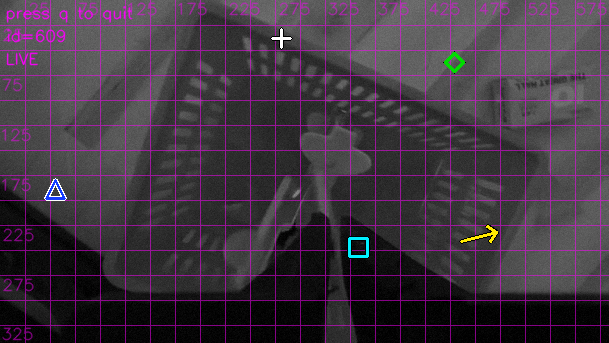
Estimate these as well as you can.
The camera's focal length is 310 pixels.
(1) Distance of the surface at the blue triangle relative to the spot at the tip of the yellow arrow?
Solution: Approx. 256 millimetres.
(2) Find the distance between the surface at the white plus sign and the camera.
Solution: Approx. 121 millimetres.
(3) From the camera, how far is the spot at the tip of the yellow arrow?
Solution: Approx. 149 millimetres.
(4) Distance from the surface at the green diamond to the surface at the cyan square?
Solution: Approx. 194 millimetres.
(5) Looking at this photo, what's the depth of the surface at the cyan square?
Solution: Approx. 81 millimetres.
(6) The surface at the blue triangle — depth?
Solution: Approx. 193 millimetres.
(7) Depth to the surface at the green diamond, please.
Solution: Approx. 219 millimetres.
